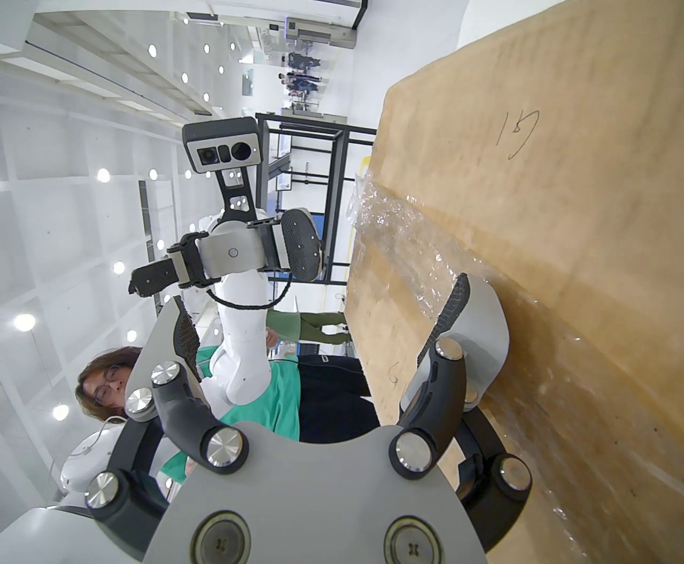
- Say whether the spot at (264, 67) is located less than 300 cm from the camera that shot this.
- no
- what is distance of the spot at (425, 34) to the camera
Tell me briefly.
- About 179.0 cm.
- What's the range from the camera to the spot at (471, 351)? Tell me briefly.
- Around 7.7 cm.
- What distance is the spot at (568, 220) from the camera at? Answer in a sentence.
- I'd estimate 6.6 cm.
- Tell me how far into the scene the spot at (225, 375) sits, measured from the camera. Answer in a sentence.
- Its depth is about 49.4 cm.
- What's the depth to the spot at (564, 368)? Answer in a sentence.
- I'd estimate 6.6 cm.
